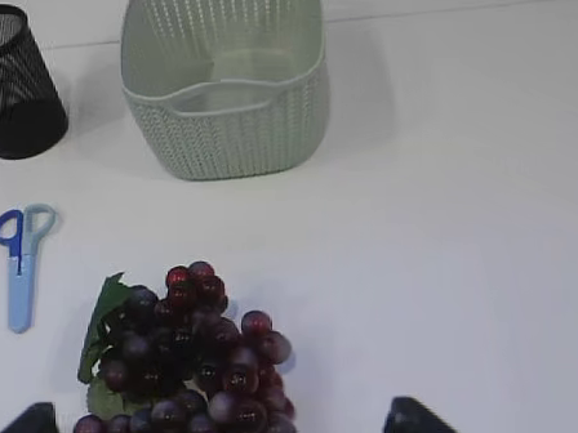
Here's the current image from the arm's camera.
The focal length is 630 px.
To keep the blue scissors from colliding with the grape at <274, 347>, which sideways direction in the image should it not be moved, left or right?
A) right
B) left
A) right

If you guide a person facing the camera toward the blue scissors by clock directions, with 12 straight ahead, is it closer to 3 o'clock or 9 o'clock?
A) 9 o'clock
B) 3 o'clock
B) 3 o'clock

